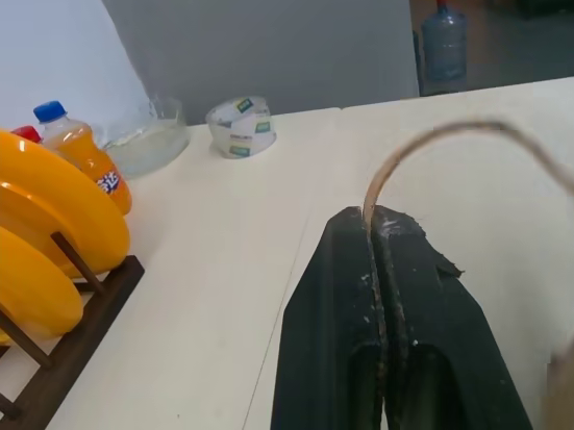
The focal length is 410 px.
Set the gripper width for the tape roll: how wide is it?
About 8.9 cm
In terms of depth, which comes first from the camera: the orange drink bottle or the dark wooden rack?
The dark wooden rack
